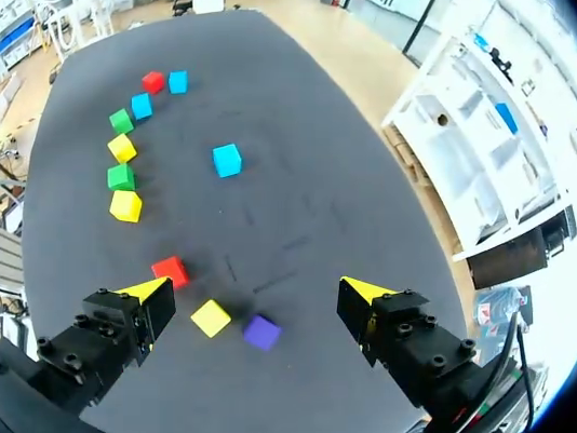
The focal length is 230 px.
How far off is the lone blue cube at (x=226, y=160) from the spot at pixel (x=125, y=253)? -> 0.179 metres
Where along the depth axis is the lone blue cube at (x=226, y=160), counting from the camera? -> 0.277 metres
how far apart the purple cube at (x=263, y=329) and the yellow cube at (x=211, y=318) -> 0.055 metres
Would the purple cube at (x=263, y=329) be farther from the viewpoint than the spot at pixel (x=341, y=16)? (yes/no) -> no
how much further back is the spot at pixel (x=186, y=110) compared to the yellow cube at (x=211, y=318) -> 0.118 metres
